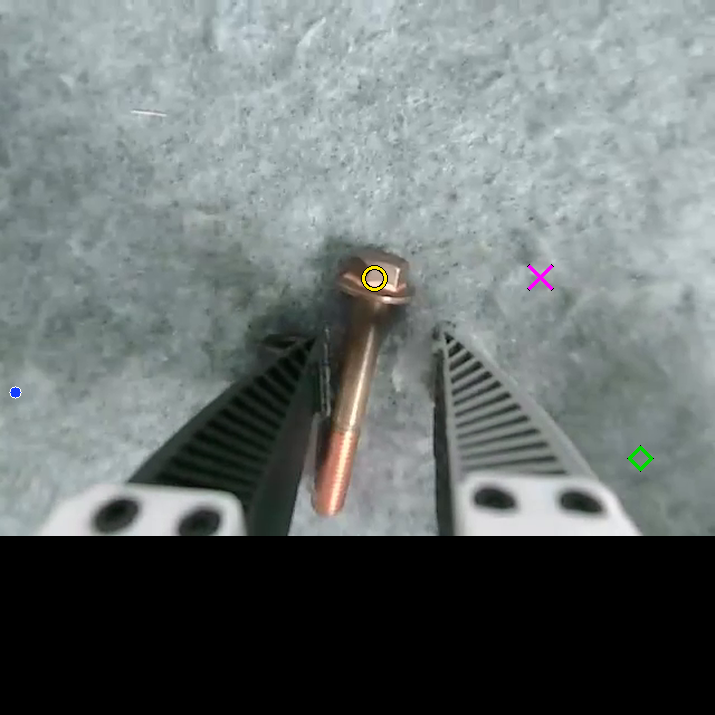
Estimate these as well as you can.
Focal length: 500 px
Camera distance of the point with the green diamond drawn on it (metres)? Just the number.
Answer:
0.138
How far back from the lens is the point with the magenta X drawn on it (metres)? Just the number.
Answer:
0.134
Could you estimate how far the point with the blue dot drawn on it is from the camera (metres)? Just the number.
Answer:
0.137
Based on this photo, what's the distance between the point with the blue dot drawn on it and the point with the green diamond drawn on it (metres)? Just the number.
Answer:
0.171
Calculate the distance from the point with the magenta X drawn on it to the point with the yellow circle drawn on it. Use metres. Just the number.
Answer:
0.046
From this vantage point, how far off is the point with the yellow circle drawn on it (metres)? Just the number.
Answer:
0.122
